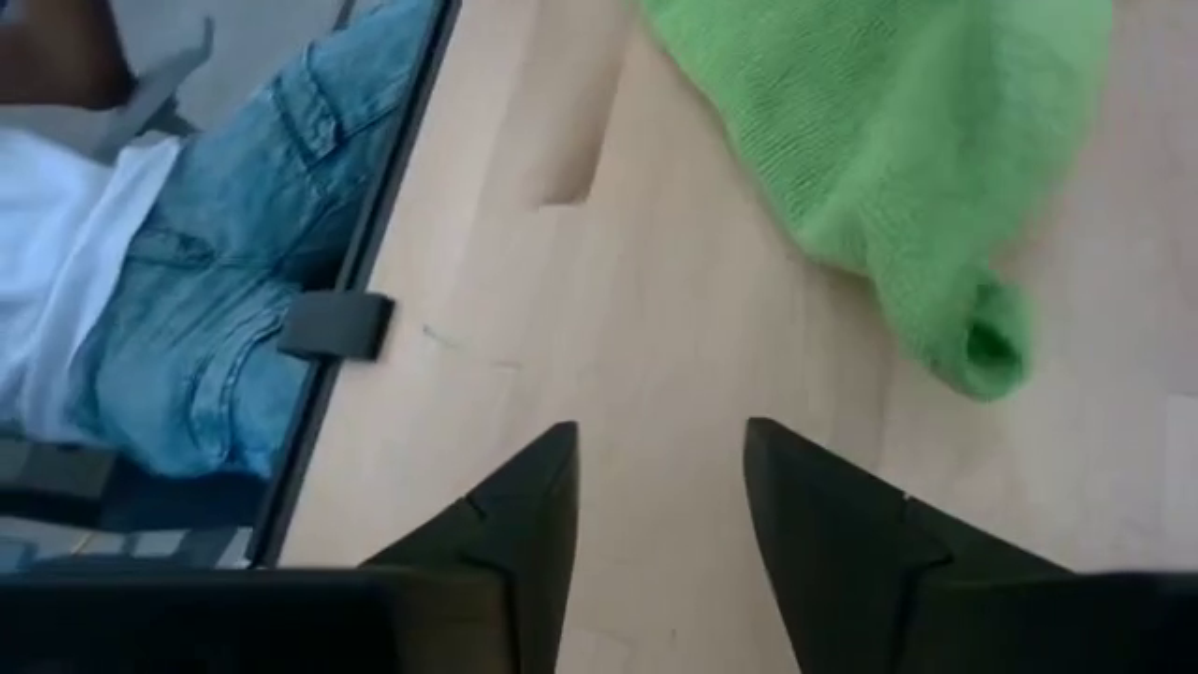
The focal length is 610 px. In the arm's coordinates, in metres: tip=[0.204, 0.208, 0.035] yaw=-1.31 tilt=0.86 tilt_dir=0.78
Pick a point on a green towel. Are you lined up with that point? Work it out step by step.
Green towel: at (905, 105)
Where the gripper would land if lowered straight down: (743, 476)
Gap right in the picture ≈ 0.050 m
Gap up in the picture ≈ 0.083 m
Picture right, in the arm's axes = (cos(yaw), sin(yaw)) = (cos(-1.31), sin(-1.31)) = (0.258, -0.966)
Picture up, in the arm's axes = (-sin(yaw), cos(yaw)) = (0.966, 0.258)
Move = gap right · picture right + gap up · picture up = 0.050 · (0.258, -0.966) + 0.083 · (0.966, 0.258) = (0.093, -0.027) m
New position = tip + move = (0.204, 0.208) + (0.093, -0.027) = (0.297, 0.181) m
Distance to move = √(0.093² + (-0.027)²) = 0.097 m
Lined up (within 0.02 m)? 0.097 ≥ 0.02, so no
